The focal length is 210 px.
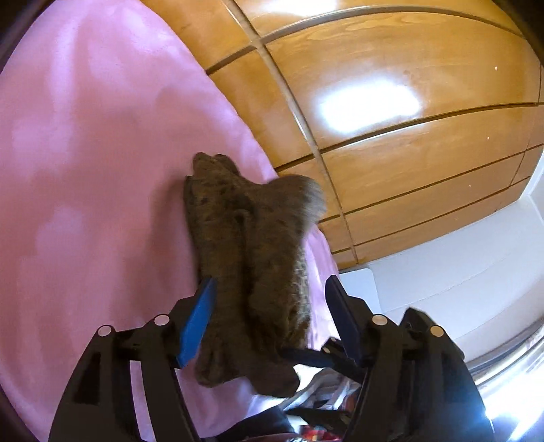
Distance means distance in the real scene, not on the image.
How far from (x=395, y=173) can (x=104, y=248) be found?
2.721 ft

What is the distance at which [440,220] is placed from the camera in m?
0.942

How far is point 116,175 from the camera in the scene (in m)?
0.138

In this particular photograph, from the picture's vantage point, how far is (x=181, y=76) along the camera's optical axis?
259 millimetres

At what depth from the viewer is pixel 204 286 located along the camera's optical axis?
0.344ft

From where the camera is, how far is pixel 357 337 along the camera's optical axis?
0.228 ft

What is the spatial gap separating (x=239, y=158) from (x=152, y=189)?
23.0cm

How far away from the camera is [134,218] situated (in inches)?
5.87

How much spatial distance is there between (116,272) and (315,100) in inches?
20.66

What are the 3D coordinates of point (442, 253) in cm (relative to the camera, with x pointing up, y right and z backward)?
(-17.0, 117.5, -110.0)

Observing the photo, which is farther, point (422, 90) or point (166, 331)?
point (422, 90)

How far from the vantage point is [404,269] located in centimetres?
121.5

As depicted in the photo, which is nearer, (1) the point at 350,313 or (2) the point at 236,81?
(1) the point at 350,313

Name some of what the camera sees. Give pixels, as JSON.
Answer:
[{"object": "pink bedspread", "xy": [85, 204]}, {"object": "brown spotted garment", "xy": [245, 255]}]

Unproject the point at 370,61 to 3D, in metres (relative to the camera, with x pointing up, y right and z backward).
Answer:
(0.391, 0.228, -0.333)

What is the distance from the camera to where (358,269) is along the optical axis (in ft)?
4.496

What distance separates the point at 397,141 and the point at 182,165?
630mm

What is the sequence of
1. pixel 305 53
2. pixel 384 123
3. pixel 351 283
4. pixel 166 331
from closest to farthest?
1. pixel 166 331
2. pixel 305 53
3. pixel 384 123
4. pixel 351 283
